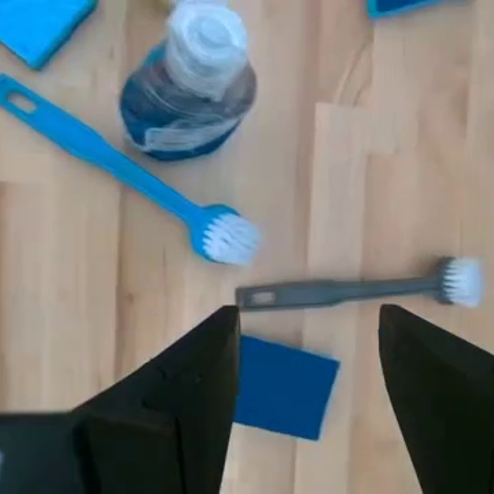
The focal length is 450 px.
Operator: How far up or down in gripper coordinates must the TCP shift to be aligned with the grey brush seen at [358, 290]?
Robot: down: 3.5 inches
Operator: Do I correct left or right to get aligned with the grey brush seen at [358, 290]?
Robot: right
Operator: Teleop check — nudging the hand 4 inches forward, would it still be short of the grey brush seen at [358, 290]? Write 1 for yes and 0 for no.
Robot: 1
